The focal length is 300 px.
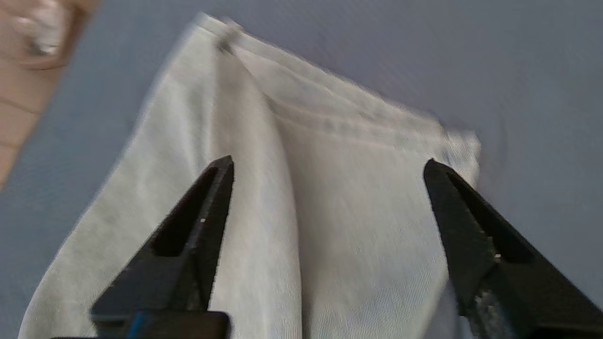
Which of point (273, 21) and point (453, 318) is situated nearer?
point (453, 318)

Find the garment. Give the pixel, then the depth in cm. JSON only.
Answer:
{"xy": [305, 188], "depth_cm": 27.8}

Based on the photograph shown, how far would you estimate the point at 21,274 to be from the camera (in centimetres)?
32.2

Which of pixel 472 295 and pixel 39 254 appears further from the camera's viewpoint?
pixel 39 254

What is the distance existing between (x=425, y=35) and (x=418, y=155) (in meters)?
0.13

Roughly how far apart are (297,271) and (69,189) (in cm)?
27.7

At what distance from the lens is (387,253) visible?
24.2 cm

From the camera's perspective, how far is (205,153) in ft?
0.99

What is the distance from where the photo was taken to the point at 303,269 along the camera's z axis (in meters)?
0.25

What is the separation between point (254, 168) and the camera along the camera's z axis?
0.946 ft

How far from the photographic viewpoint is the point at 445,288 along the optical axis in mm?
226

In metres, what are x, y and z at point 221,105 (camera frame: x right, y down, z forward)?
(-0.084, -0.066, 0.311)

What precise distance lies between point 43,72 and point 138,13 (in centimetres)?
98.5

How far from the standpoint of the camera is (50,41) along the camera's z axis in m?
1.05

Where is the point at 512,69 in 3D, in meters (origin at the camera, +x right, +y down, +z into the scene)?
(0.188, -0.090, 0.269)

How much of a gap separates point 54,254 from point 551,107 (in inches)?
19.49

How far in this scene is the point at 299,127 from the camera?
0.972 feet
